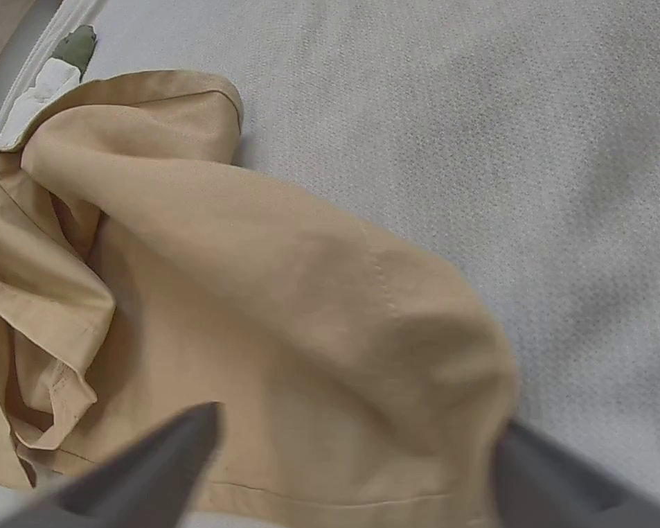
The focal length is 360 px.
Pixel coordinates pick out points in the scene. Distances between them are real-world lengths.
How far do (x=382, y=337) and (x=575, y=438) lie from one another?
0.190 feet

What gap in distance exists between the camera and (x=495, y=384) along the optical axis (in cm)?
8.2

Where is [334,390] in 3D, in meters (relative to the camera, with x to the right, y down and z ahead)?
(0.001, 0.040, 0.113)

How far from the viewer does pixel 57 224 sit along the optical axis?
0.549 ft

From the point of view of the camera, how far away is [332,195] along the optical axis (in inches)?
5.21

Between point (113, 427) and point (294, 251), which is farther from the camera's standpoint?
point (113, 427)

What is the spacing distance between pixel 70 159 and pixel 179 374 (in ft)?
0.339

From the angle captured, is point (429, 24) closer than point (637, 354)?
No

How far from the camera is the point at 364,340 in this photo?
8.7cm

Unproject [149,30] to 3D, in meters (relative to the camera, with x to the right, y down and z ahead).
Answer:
(-0.175, -0.219, 0.279)

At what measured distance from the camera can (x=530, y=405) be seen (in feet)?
0.279

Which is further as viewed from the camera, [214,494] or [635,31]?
[214,494]

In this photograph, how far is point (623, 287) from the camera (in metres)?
0.078

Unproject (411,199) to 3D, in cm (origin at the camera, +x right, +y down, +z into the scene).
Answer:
(2.7, -2.1, 11.6)

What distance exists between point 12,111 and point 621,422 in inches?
23.22

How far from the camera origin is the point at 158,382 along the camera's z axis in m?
0.157

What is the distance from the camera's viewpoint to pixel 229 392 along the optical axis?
0.444 feet

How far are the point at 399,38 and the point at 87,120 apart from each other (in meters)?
0.145

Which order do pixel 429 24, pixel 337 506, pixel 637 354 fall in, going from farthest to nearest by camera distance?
pixel 429 24 → pixel 337 506 → pixel 637 354

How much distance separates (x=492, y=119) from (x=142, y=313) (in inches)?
7.12

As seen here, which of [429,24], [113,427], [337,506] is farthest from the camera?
[113,427]

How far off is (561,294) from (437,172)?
0.177 feet

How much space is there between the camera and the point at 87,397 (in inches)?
6.05
